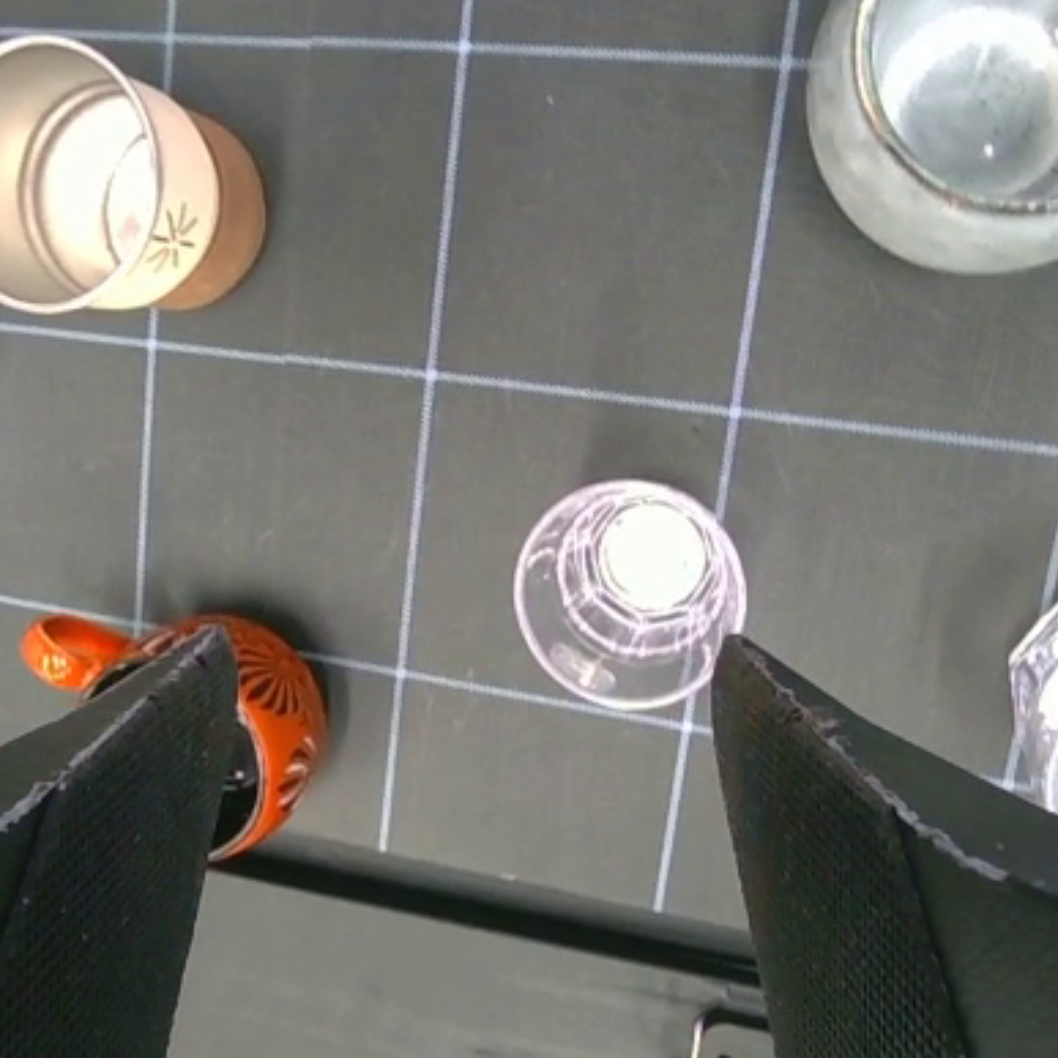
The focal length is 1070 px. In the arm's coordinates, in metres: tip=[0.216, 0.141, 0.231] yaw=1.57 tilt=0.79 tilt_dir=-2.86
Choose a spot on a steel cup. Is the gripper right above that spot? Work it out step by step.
Steel cup: pixel (91, 173)
Going straight down, the gripper lands at: (656, 509)
Offset right in the picture ≈ -0.195 m
Offset up in the picture ≈ 0.112 m
Picture right, in the arm's axes = (cos(yaw), sin(yaw)) = (cos(1.57), sin(1.57)) = (0.001, 1.000)
Picture up, in the arm's axes = (-sin(yaw), cos(yaw)) = (-1.000, 0.001)
Move = offset right × picture right + offset up × picture up = -0.195 × (0.001, 1.000) + 0.112 × (-1.000, 0.001) = (-0.112, -0.195) m
Goal = tip + move = (0.216, 0.141) + (-0.112, -0.195) = (0.104, -0.054) m
Distance to move = √((-0.112)² + (-0.195)²) = 0.225 m
Lined up (within 0.02 m)? 0.225 ≥ 0.02, so no
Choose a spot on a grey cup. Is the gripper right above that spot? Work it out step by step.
Grey cup: pixel (1021, 50)
Going straight down, the gripper lands at: (656, 509)
Offset right in the picture ≈ 0.103 m
Offset up in the picture ≈ 0.137 m
Picture right, in the arm's axes = (cos(yaw), sin(yaw)) = (cos(1.57), sin(1.57)) = (0.001, 1.000)
Picture up, in the arm's axes = (-sin(yaw), cos(yaw)) = (-1.000, 0.001)
Move = offset right × picture right + offset up × picture up = 0.103 × (0.001, 1.000) + 0.137 × (-1.000, 0.001) = (-0.137, 0.103) m
Goal = tip + move = (0.216, 0.141) + (-0.137, 0.103) = (0.079, 0.244) m
Distance to move = √((-0.137)² + 0.103²) = 0.171 m
Lined up (within 0.02 m)? 0.171 ≥ 0.02, so no
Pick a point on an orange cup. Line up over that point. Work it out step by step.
Orange cup: pixel (277, 695)
Going straight down, the gripper lands at: (656, 509)
Offset right in the picture ≈ -0.120 m
Offset up in the picture ≈ -0.064 m
Picture right, in the arm's axes = (cos(yaw), sin(yaw)) = (cos(1.57), sin(1.57)) = (0.001, 1.000)
Picture up, in the arm's axes = (-sin(yaw), cos(yaw)) = (-1.000, 0.001)
Move = offset right × picture right + offset up × picture up = -0.120 × (0.001, 1.000) + (-0.064) × (-1.000, 0.001) = (0.064, -0.120) m
Goal = tip + move = (0.216, 0.141) + (0.064, -0.120) = (0.280, 0.021) m
Distance to move = √(0.064² + (-0.120)²) = 0.136 m
Lined up already (within 0.02 m)? 0.136 ≥ 0.02, so no
